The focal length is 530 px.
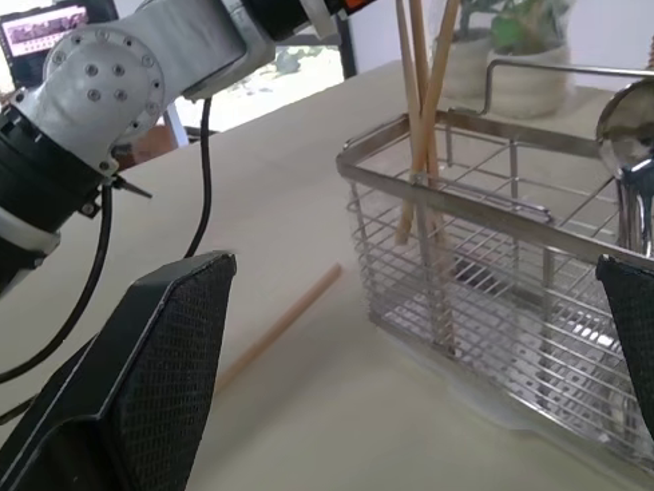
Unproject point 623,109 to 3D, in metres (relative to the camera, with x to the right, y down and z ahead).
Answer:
(0.130, -0.060, 0.227)

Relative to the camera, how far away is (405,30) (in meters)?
0.316

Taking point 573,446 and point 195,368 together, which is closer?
point 195,368

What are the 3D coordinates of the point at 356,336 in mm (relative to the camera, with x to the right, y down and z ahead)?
(22, 65, 382)

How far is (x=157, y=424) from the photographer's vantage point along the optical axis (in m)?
0.068

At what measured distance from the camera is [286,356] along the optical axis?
0.377m

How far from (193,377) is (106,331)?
0.056ft

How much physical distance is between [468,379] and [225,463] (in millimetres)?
154

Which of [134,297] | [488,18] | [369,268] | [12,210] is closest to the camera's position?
[134,297]

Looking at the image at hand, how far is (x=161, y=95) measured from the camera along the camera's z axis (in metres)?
0.265

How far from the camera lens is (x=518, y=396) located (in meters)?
0.297

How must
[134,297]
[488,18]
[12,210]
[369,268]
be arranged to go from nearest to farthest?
1. [134,297]
2. [12,210]
3. [369,268]
4. [488,18]

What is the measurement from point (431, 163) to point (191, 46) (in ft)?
0.506

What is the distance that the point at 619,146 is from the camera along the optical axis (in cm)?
23.3

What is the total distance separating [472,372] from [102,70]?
26.2 centimetres

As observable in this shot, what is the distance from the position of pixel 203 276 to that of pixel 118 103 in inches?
7.94

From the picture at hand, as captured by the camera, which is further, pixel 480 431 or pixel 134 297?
pixel 480 431

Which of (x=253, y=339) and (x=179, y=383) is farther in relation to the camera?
(x=253, y=339)

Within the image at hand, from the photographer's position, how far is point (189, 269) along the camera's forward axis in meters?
0.083

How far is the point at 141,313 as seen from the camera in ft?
0.232

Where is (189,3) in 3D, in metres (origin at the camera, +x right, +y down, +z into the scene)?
(-0.069, -0.121, 0.263)

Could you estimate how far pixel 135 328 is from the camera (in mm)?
68

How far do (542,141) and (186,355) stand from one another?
0.255m
